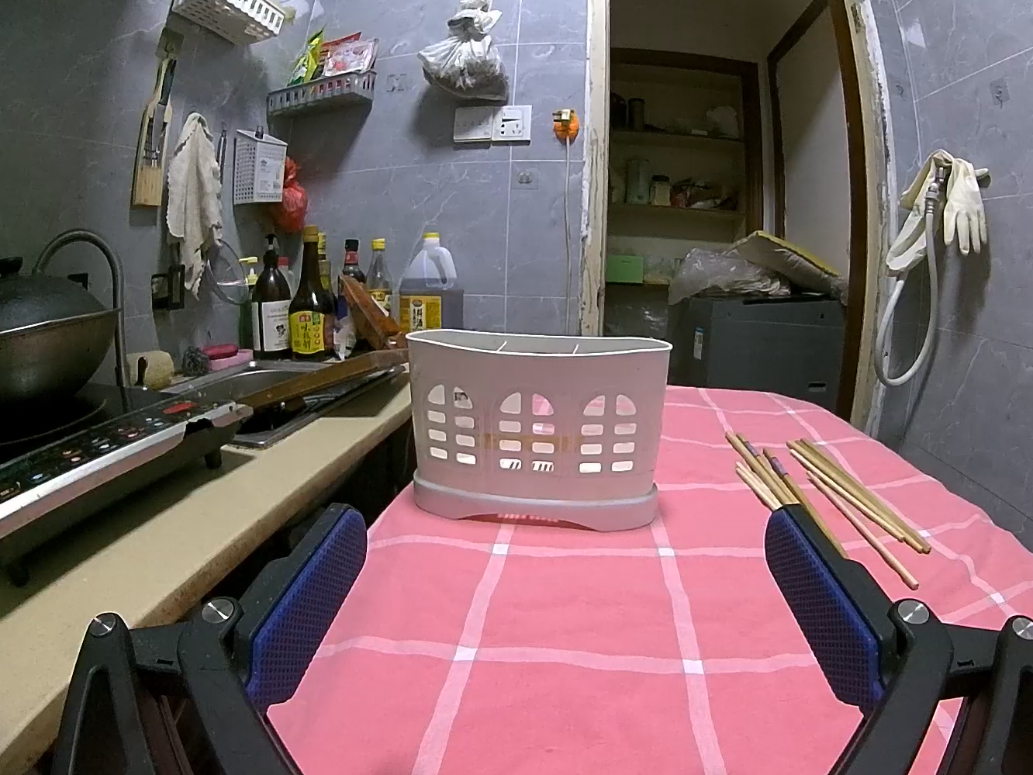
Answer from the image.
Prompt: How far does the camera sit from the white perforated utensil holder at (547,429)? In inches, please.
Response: The camera is 12.3 in from the white perforated utensil holder at (547,429).

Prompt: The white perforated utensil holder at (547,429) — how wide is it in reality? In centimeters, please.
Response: Maybe 17.7 cm.

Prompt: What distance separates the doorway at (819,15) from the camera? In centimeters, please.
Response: Roughly 123.8 cm from the viewpoint.

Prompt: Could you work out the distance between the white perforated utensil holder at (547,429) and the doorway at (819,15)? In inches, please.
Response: Roughly 77.2 in in a straight line.

